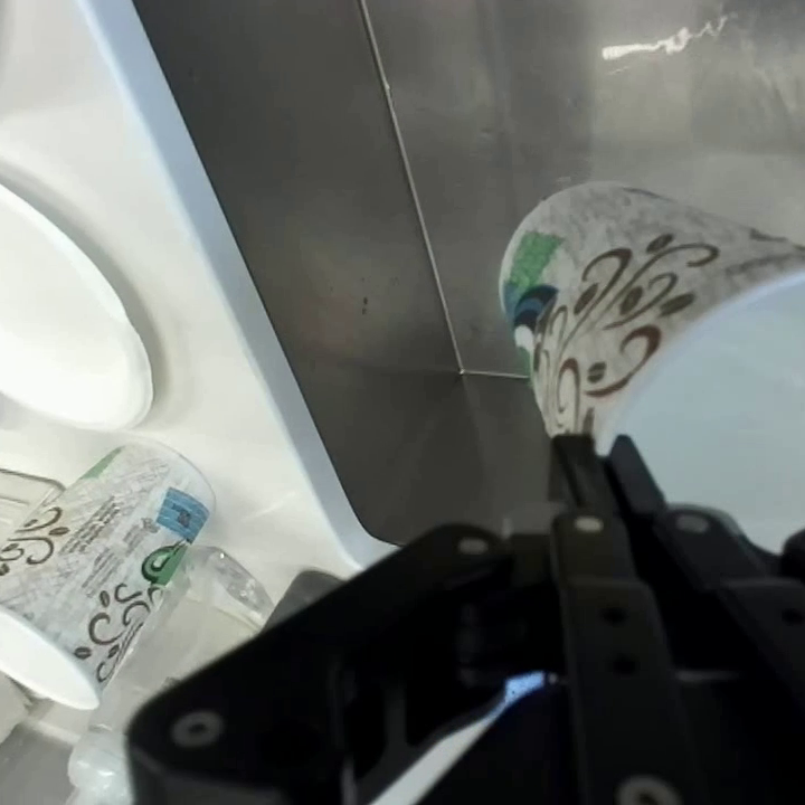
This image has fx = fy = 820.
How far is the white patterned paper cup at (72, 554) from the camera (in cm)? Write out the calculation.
Physical span ~ 12.4 cm
Endpoints: (2, 671), (140, 444)
Span in the image = sqrt((140 - 2)**2 + (671 - 444)**2) = 266 px
Depth = focal length * physical span / span in the image = 820 * 12.4 / 266 = 38.2 cm
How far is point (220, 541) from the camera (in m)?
0.472
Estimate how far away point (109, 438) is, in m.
0.436
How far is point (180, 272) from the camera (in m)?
0.324
